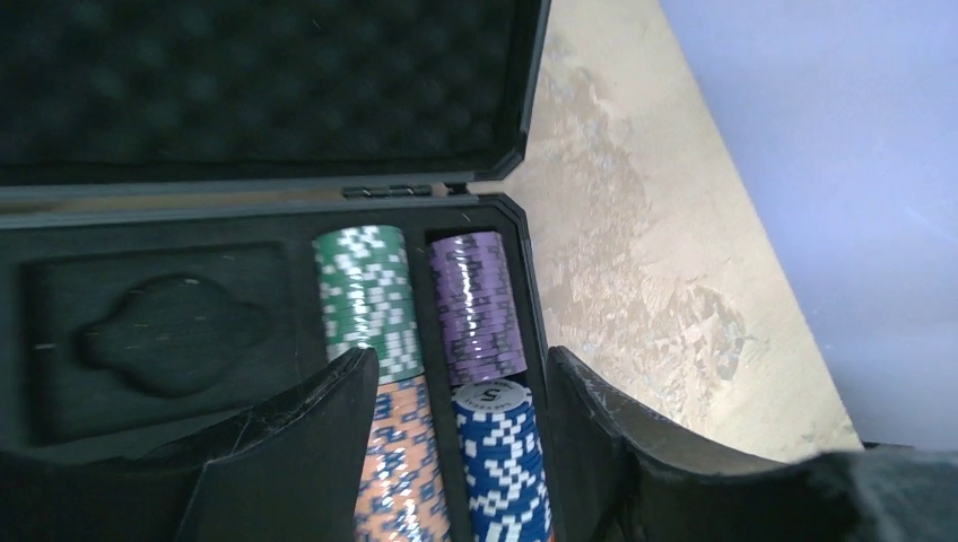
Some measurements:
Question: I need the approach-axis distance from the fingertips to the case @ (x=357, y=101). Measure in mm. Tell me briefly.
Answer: Roughly 127mm.

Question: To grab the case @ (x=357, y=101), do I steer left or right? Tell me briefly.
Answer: Confirmed: left.

